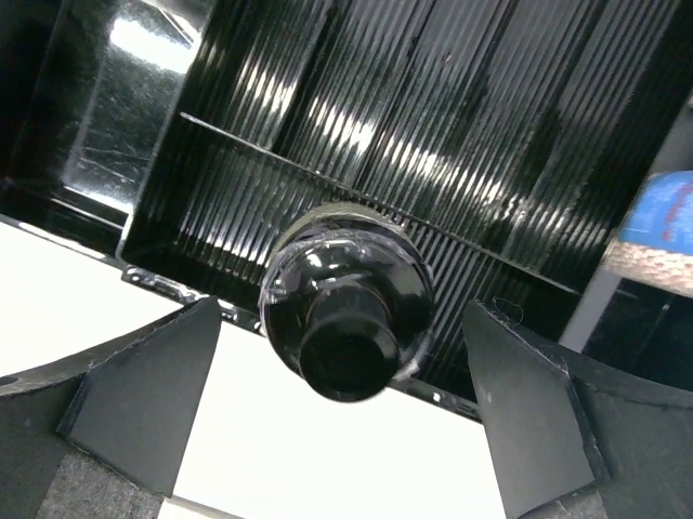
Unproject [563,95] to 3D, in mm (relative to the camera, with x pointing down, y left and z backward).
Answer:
(-88, -113, -228)

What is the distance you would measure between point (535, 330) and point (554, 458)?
17.3 cm

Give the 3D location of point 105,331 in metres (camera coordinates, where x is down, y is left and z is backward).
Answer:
(0.043, 0.146, -0.247)

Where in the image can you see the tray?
(379, 108)

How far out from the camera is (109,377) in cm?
8.6

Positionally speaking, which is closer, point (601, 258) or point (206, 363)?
point (206, 363)

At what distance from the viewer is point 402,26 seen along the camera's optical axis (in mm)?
218

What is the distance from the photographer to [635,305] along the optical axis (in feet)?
0.844

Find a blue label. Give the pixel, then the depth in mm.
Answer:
(661,222), 187 mm

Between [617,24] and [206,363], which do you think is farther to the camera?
[617,24]

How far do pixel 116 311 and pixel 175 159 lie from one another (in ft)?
0.344

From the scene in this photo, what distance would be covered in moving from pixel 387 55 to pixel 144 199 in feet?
0.457

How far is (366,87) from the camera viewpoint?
0.222 metres

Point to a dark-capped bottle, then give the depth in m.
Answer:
(347,318), 0.102 m

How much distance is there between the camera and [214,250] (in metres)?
0.234

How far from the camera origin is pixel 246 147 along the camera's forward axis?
0.735 feet

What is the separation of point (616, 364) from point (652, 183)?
0.392 feet

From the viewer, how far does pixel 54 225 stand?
20.1 cm

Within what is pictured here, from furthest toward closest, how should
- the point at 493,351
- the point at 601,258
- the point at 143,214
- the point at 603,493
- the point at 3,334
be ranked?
the point at 3,334 → the point at 601,258 → the point at 143,214 → the point at 493,351 → the point at 603,493

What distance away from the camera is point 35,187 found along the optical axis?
8.69 inches
